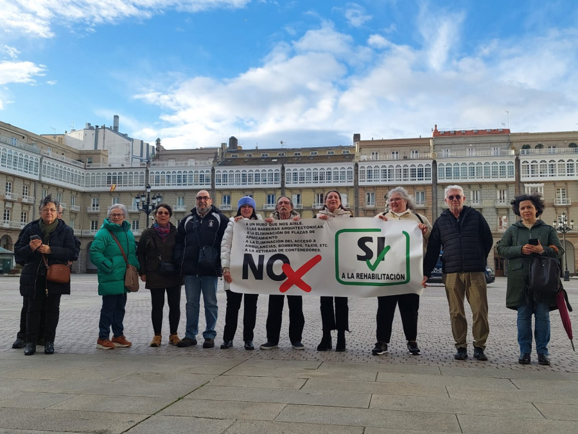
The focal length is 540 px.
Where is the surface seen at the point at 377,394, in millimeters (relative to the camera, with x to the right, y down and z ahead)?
(738, 1470, 4449)

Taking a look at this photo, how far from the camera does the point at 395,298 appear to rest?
6.84m

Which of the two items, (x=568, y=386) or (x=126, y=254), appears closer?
(x=568, y=386)

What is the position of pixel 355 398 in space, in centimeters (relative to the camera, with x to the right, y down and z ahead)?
(53, 146, 430)

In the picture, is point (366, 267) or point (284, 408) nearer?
point (284, 408)

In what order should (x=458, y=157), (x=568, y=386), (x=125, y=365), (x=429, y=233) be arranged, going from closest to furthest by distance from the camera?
(x=568, y=386) < (x=125, y=365) < (x=429, y=233) < (x=458, y=157)

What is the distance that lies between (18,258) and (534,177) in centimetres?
6096

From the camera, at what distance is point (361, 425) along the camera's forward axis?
360 cm

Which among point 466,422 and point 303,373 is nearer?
point 466,422

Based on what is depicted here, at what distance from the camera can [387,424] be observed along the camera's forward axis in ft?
11.9

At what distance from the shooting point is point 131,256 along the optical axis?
24.3 feet

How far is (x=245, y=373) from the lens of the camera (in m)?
5.32

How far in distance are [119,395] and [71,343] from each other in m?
3.49

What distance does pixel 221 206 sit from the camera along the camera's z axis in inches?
2571

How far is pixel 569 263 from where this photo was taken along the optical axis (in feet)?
190

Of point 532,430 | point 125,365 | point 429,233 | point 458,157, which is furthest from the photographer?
point 458,157

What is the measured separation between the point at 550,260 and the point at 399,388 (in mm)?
2623

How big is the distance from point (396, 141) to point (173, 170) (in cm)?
2919

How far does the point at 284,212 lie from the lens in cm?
746

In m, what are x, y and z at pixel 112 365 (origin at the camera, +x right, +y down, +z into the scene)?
(-1.90, 1.60, 5.77)

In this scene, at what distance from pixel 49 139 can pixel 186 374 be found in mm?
70726

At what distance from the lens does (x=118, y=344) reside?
7.26 metres

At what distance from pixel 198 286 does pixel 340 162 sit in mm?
57305
